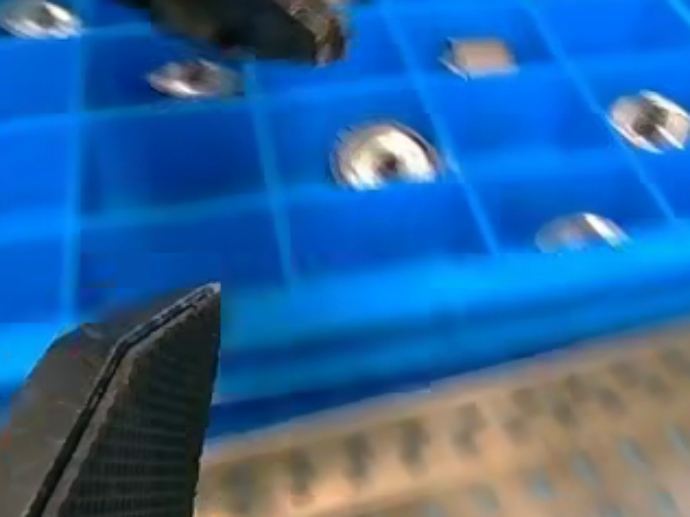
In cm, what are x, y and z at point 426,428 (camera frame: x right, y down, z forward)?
(2.0, 4.0, 20.2)

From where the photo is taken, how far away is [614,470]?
209 millimetres

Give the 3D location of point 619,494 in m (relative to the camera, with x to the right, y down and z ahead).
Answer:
(0.068, 0.058, 0.208)

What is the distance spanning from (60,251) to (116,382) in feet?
0.562

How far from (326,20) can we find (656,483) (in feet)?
0.531

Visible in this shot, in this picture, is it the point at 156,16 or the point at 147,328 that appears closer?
the point at 147,328

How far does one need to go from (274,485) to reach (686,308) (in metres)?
0.112

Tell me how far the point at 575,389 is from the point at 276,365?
7.5 centimetres

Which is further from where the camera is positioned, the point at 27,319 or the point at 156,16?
the point at 27,319

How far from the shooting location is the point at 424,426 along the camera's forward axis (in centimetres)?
20.2

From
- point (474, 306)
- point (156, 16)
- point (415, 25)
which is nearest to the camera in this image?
point (156, 16)

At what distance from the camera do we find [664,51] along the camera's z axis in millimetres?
294

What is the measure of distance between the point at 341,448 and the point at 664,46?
20.5 centimetres

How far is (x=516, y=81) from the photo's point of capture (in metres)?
0.287

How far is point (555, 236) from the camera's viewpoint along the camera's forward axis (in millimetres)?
247

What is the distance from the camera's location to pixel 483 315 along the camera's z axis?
0.197 m

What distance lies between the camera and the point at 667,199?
257mm

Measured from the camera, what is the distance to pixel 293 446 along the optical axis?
7.84 inches

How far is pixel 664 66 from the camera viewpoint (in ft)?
0.966

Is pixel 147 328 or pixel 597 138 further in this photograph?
pixel 597 138

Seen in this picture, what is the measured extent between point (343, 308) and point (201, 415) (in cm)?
9.5

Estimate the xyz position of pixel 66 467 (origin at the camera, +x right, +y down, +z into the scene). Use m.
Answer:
(-0.021, 0.016, 0.068)

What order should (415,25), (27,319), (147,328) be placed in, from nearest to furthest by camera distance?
(147,328) < (27,319) < (415,25)
